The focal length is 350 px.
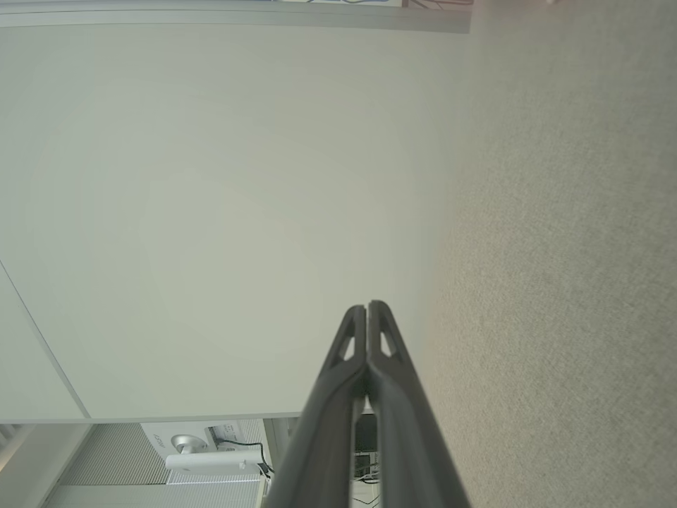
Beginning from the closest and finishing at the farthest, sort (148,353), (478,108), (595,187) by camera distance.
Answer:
(595,187)
(478,108)
(148,353)

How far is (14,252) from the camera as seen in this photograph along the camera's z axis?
78.3cm

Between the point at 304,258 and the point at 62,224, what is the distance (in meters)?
0.502

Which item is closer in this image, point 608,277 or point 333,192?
point 608,277

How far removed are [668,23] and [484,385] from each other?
23.3 cm

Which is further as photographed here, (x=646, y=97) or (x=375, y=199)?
(x=375, y=199)

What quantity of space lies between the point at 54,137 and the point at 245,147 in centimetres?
35.7

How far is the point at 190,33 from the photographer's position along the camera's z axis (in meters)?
0.637

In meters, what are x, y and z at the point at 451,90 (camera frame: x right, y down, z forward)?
(0.208, -0.300, 0.652)

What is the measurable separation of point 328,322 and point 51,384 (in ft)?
2.441

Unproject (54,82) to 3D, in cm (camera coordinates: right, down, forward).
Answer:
(-50.5, -30.4, 66.5)

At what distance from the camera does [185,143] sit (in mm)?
702

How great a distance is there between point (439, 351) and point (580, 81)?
0.952 feet

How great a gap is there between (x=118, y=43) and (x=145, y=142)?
0.536 feet

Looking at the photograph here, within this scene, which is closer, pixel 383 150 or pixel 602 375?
pixel 602 375

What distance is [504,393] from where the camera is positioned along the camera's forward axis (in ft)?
0.739

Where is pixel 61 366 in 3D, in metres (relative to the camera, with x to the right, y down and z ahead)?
(-0.699, 0.285, 0.895)

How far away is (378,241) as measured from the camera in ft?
2.523

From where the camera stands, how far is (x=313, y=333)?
85.9cm

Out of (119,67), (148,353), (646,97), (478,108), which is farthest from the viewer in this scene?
(148,353)

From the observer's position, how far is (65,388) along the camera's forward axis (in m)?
0.922

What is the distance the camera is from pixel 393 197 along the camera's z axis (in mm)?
732

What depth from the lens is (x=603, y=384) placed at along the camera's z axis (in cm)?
14.5
